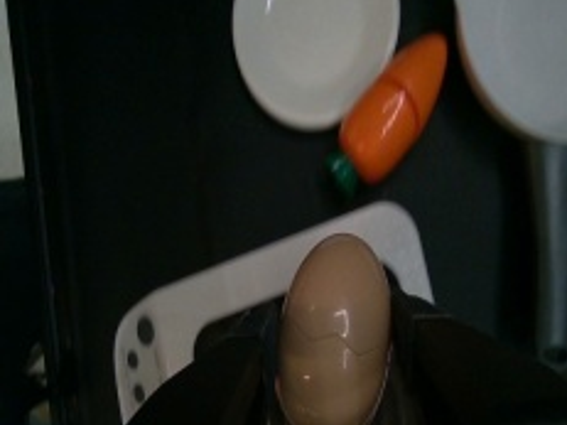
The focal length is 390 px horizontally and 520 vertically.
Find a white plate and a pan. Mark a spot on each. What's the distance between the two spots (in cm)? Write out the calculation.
White plate: pixel (315, 28), depth ~ 24.5 cm
Pan: pixel (553, 42), depth ~ 23.2 cm
Offset in the image plane ~ 14.5 cm
Depth offset = 24.5 - 23.2 = 1.3 cm
Straight-line distance = sqrt(offset in the image plane**2 + depth offset**2) = sqrt(14.5**2 + 1.3**2) = 14.6 cm
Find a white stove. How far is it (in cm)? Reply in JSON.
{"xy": [234, 298], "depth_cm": 21.6}
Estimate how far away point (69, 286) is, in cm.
25.7
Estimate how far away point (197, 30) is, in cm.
25.9
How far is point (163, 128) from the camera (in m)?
0.257
